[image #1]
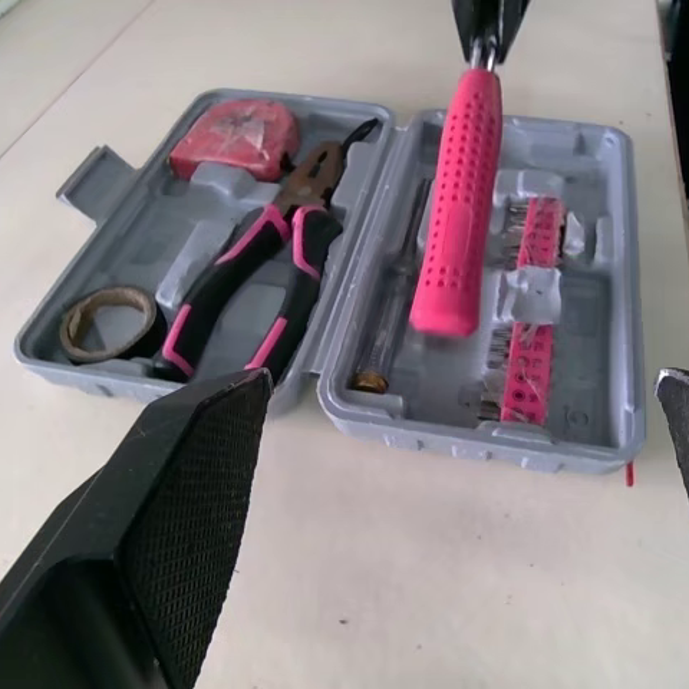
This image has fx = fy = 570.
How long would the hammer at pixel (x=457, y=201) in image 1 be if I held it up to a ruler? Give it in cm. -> 10.5 centimeters
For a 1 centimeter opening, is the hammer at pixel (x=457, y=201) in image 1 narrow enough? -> no
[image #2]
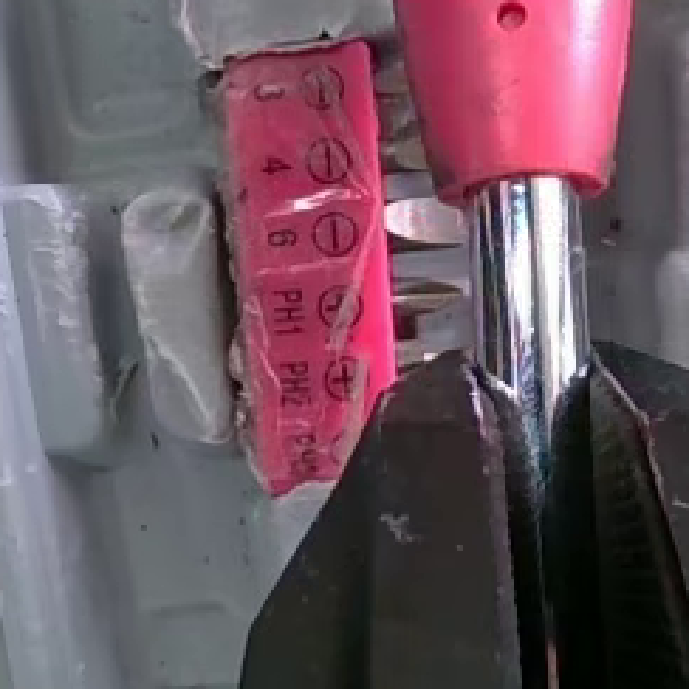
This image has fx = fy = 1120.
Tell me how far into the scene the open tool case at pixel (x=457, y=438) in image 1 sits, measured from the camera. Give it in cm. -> 20.1 centimeters
